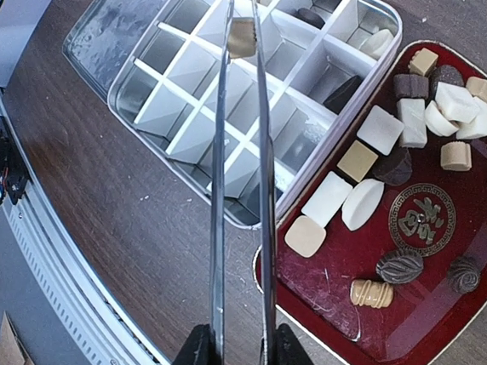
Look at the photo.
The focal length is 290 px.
lateral and vertical gripper move to the tray at column 391, row 343: Right 4.8 inches, down 4.2 inches
the chocolate at column 400, row 266 lateral displacement relative to the gripper: Right 4.4 inches
axial distance tip to the chocolate at column 400, row 266: 2.9 inches
the tray at column 391, row 343 depth along approach from the gripper tips: 2.2 inches
